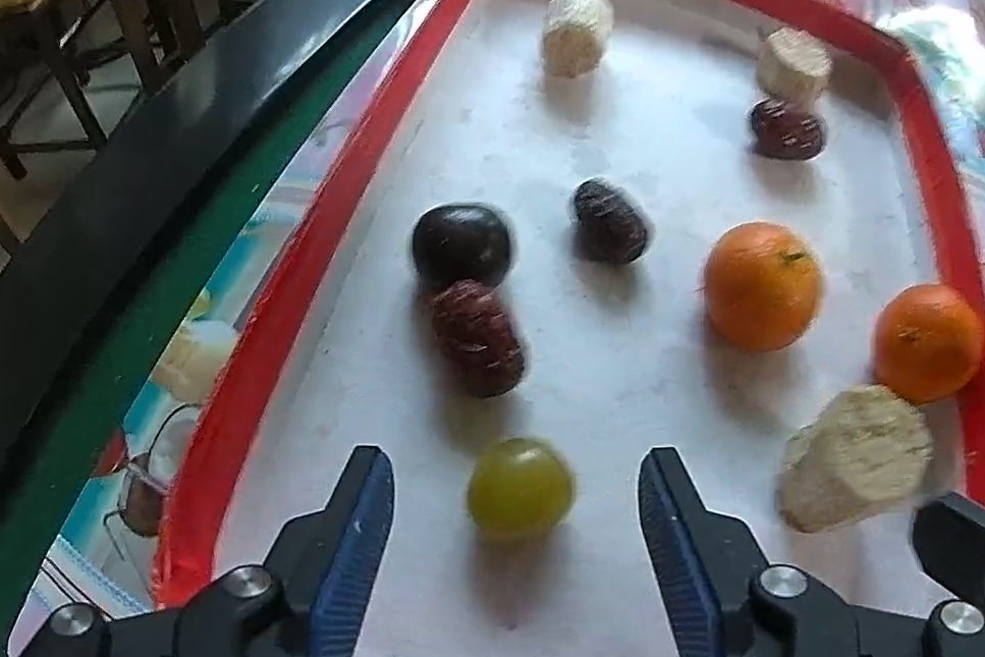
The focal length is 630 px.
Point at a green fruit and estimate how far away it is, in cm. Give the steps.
Location: (521, 489)
Endpoints: (467, 490), (576, 490)
Span in pixels = 576 - 467 = 109 px
True span ≈ 2.4 cm
Depth = focal length * true span / span in pixels = 630 * 2.4 / 109 = 13.9 cm
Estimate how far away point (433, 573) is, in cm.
13.8
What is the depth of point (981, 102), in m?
0.28
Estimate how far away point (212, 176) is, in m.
0.21
